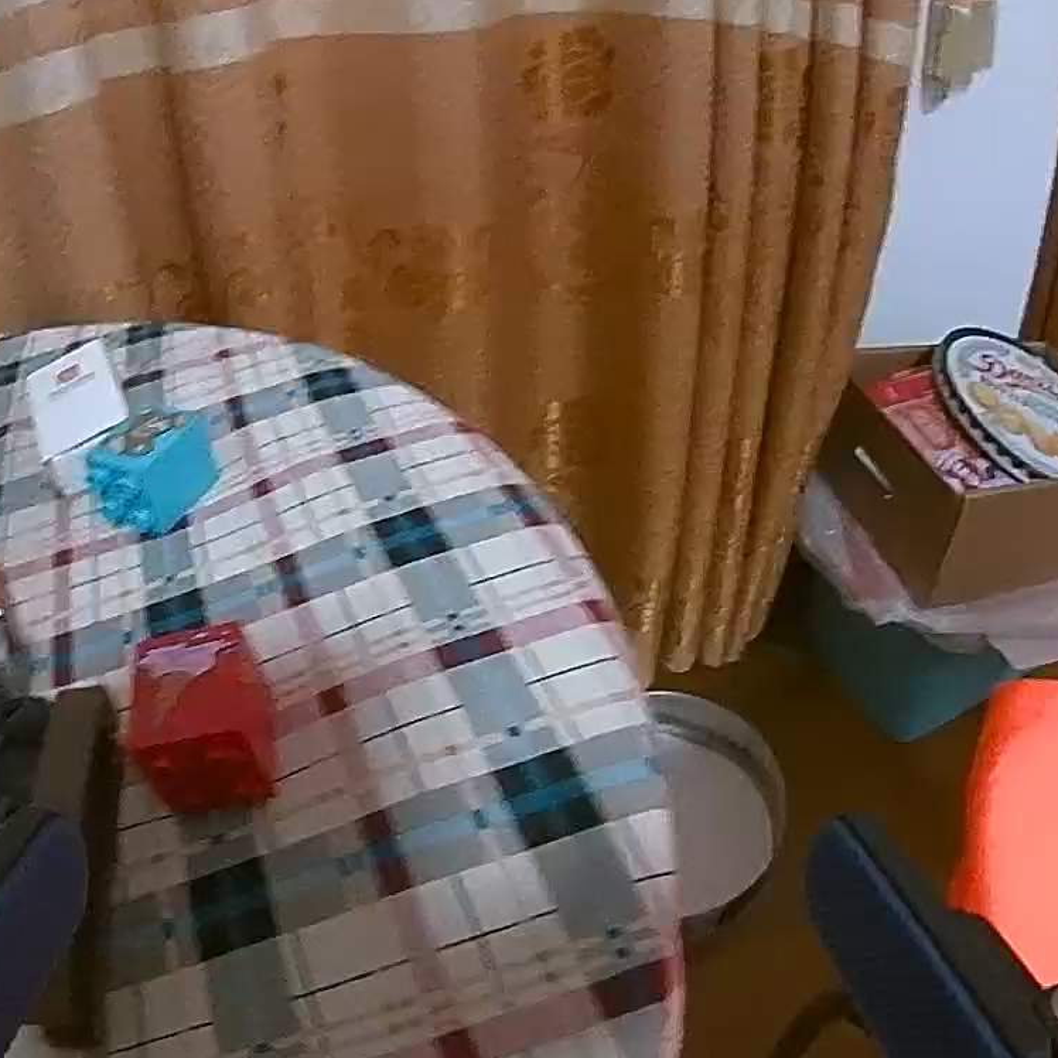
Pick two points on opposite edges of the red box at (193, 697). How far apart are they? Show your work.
Actual span ≈ 4.7 cm
Opposite edges: (184, 633), (211, 808)
Span in the image = √((211 - 184)² + (808 - 633)²) = 177 px
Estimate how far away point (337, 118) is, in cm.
55.6
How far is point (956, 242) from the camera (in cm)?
89.9
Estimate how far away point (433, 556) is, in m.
0.281
